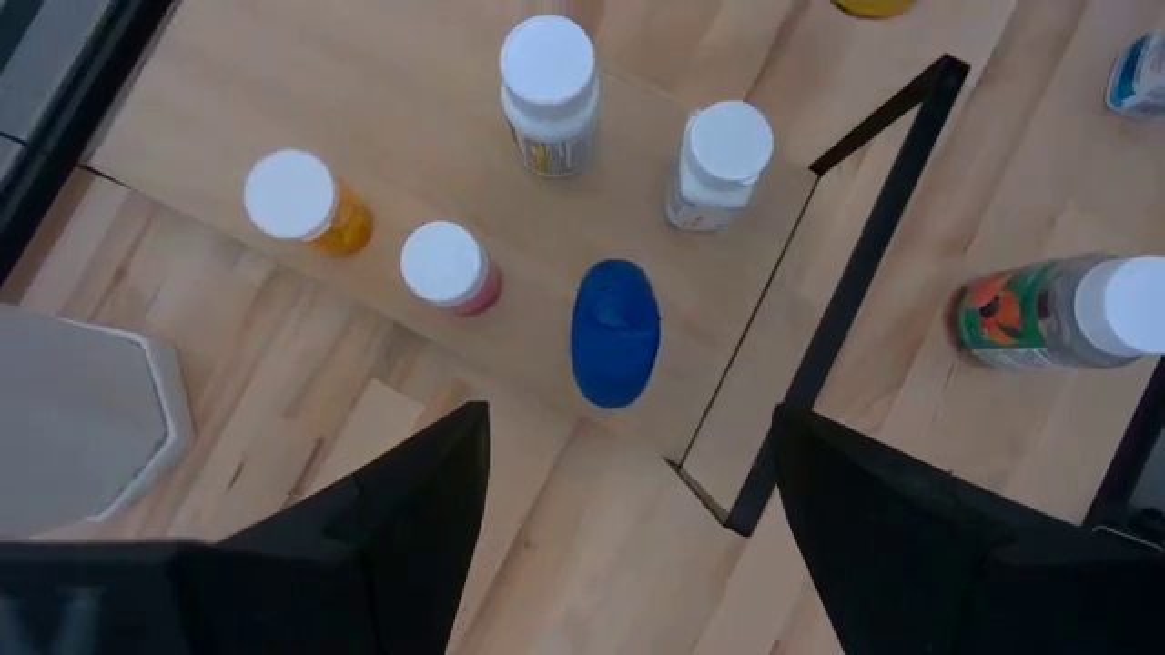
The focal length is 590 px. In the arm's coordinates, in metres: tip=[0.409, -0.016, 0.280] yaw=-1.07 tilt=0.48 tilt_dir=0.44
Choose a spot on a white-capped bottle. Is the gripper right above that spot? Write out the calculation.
White-capped bottle: pixel (725, 151)
Spot straight below the gripper: (594, 418)
Gap right in the image ~ 0.058 m
Gap up in the image ~ 0.124 m
Image right, in the arm's axes = (cos(yaw), sin(yaw)) = (cos(-1.07), sin(-1.07)) = (0.480, -0.877)
Image up, in the arm's axes = (-sin(yaw), cos(yaw)) = (0.877, 0.480)
Move = gap right * image right + gap up * image up = 0.058 * (0.480, -0.877) + 0.124 * (0.877, 0.480) = (0.137, 0.009) m
Goal = tip + move = (0.409, -0.016) + (0.137, 0.009) = (0.546, -0.007) m
Distance to move = sqrt(0.137**2 + 0.009**2) = 0.137 m
Lined up (within 0.02 m)? 0.137 >= 0.02, so no
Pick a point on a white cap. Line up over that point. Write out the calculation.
White cap: pixel (288, 191)
Spot straight below the gripper: (594, 418)
Gap right in the image ~ -0.152 m
Gap up in the image ~ 0.112 m
Image right, in the arm's axes = (cos(yaw), sin(yaw)) = (cos(-1.07), sin(-1.07)) = (0.480, -0.877)
Image up, in the arm's axes = (-sin(yaw), cos(yaw)) = (0.877, 0.480)
Move = gap right * image right + gap up * image up = -0.152 * (0.480, -0.877) + 0.112 * (0.877, 0.480) = (0.025, 0.187) m
Goal = tip + move = (0.409, -0.016) + (0.025, 0.187) = (0.434, 0.171) m
Distance to move = sqrt(0.025**2 + 0.187**2) = 0.189 m
Lined up before the move (within 0.02 m)? 0.189 >= 0.02, so no
